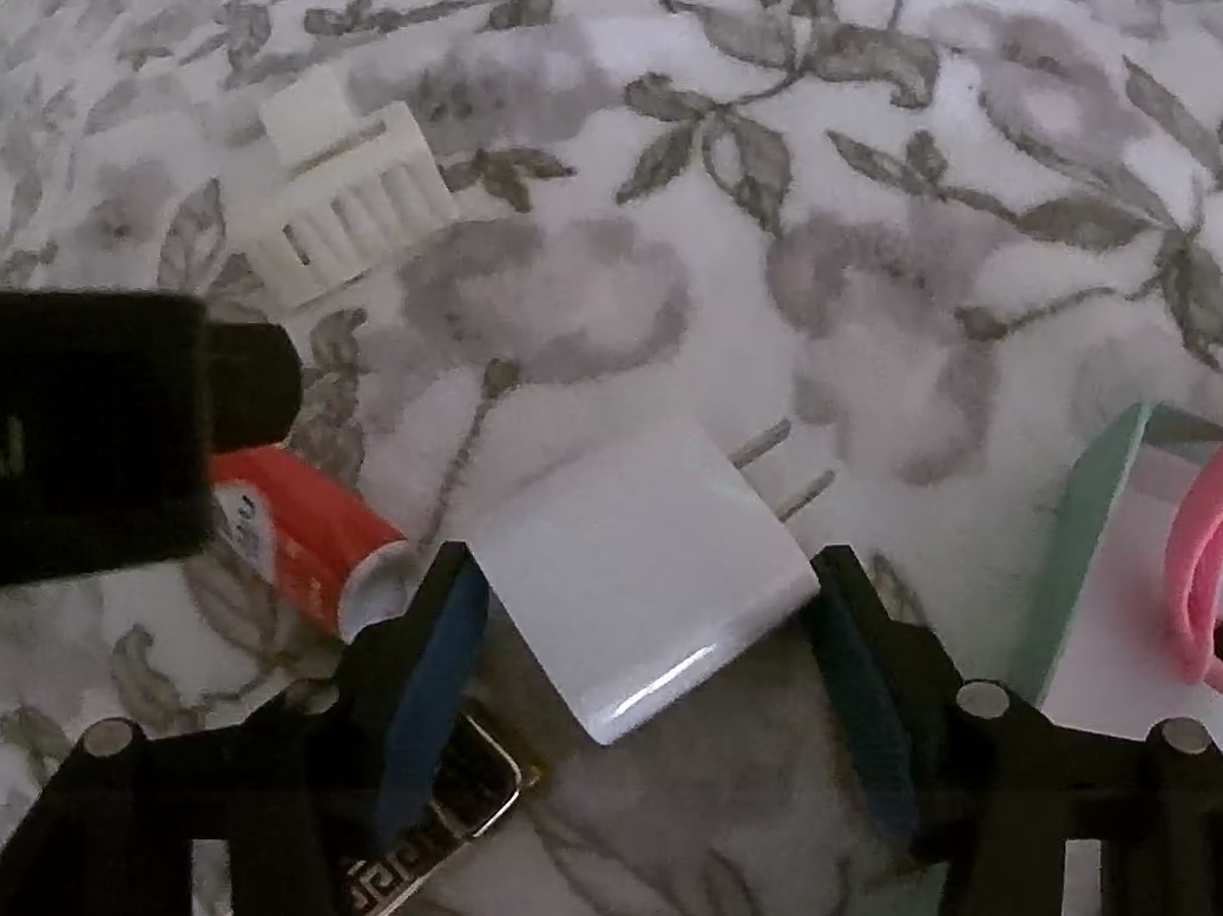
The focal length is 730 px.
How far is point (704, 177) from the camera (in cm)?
17.0
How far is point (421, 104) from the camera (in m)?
0.19
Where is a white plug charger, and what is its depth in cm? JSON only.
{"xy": [650, 574], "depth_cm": 10.4}
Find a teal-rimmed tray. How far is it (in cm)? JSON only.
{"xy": [1098, 515], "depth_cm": 9.8}
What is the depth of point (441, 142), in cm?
18.8
